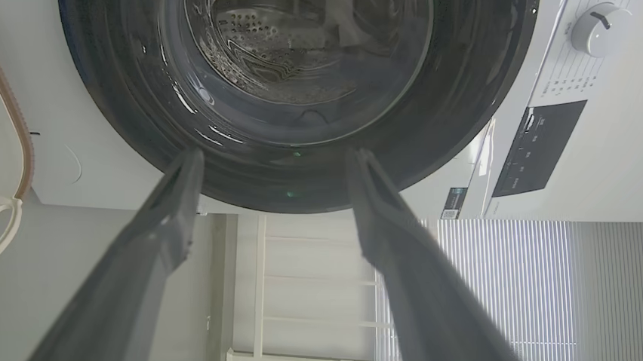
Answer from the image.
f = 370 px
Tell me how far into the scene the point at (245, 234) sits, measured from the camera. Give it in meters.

2.202 metres

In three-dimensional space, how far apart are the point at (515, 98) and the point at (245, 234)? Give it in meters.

1.905 metres

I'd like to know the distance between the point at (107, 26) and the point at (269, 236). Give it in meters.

1.910 metres

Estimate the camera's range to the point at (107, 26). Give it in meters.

0.363 metres

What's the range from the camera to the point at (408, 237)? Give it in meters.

0.077 metres

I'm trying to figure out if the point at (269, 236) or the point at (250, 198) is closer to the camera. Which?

the point at (250, 198)

